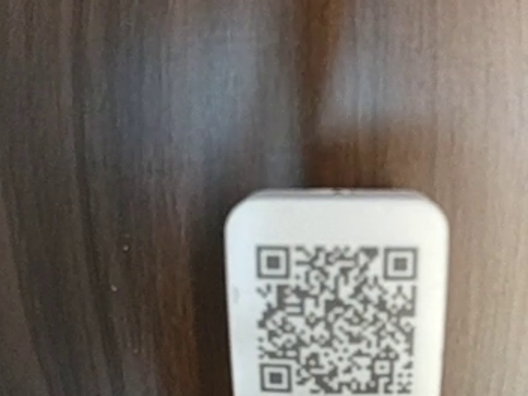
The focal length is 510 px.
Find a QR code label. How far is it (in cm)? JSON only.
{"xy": [336, 321], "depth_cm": 7.8}
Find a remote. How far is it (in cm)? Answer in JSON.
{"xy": [336, 272], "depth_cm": 7.8}
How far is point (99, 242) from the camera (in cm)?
10.4
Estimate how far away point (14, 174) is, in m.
0.10
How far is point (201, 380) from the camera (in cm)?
10.7
